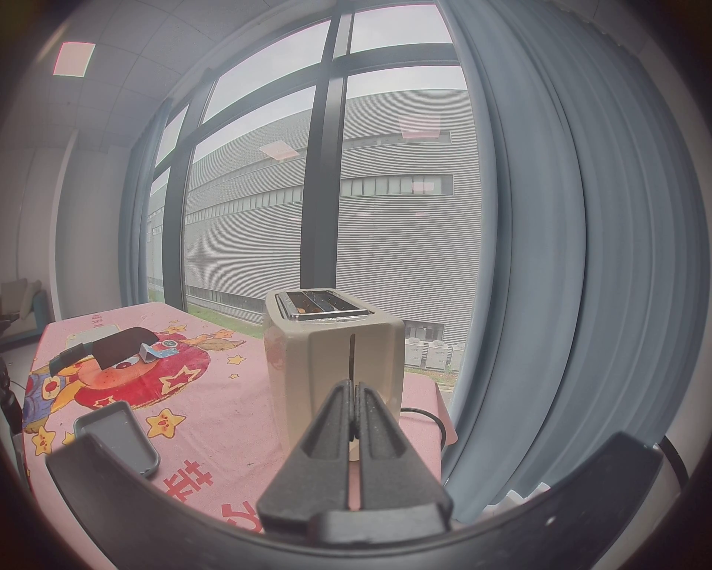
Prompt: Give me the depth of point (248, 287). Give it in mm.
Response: 918mm.

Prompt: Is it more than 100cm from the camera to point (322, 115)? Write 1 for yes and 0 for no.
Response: 0

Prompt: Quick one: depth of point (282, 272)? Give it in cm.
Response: 83.1cm.

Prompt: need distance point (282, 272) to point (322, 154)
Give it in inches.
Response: 20.5in.

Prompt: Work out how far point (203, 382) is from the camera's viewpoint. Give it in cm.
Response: 26.8cm.

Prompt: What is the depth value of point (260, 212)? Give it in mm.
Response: 852mm.

